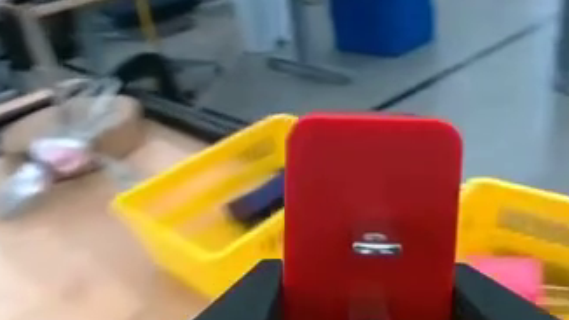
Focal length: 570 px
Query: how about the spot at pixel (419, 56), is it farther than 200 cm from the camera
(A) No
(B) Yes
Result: B
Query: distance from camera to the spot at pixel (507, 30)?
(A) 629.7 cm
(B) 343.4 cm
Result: B
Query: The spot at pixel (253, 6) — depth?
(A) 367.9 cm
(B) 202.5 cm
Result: A
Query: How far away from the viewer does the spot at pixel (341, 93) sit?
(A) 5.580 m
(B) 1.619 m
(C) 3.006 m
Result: C
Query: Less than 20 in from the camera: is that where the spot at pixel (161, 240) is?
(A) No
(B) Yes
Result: B
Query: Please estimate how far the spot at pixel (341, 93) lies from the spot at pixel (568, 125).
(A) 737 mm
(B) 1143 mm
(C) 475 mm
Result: B
